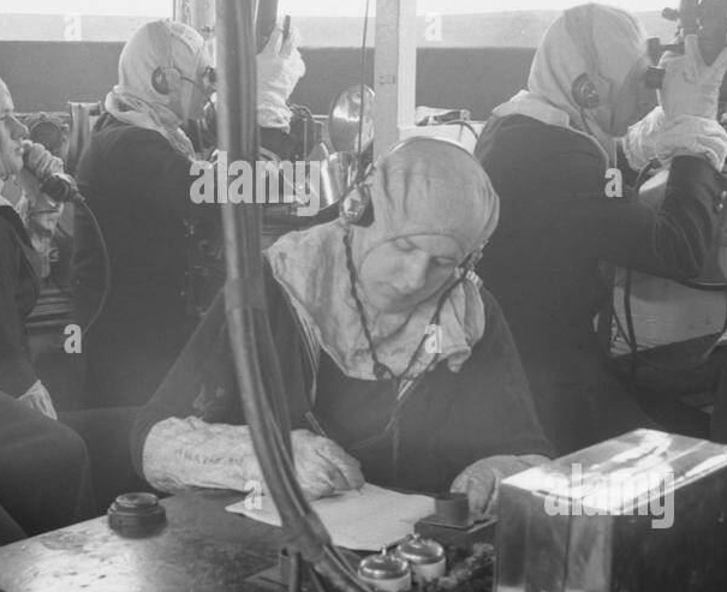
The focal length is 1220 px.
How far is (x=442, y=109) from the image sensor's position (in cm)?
436

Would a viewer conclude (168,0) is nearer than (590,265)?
No

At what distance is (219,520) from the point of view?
5.22 feet

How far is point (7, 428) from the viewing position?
2214 mm

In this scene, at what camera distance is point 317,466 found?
168 centimetres

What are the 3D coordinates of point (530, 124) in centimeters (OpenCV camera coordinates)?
(40, -41, 293)

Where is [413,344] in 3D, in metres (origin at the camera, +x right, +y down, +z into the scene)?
(0.08, 0.08, 2.11)

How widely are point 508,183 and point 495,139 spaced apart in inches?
6.0

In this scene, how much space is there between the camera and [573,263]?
2823 mm

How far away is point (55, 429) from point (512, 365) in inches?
33.7

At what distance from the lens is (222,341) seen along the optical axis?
2003 mm

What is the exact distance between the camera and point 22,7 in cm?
458

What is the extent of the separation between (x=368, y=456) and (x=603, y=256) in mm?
964

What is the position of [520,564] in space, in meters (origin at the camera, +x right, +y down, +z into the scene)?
(0.14, 0.24, 1.13)

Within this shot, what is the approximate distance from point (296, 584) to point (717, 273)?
2.25 meters

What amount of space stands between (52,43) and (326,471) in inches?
137

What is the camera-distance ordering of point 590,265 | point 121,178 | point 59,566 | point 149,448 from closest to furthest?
point 59,566 → point 149,448 → point 590,265 → point 121,178

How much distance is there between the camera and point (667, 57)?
3.23 metres

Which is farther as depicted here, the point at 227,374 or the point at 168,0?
the point at 168,0

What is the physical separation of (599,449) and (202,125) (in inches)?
119

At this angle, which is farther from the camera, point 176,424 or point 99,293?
point 99,293

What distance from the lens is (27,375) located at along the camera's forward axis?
2881 millimetres

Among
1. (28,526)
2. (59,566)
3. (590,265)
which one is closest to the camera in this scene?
(59,566)
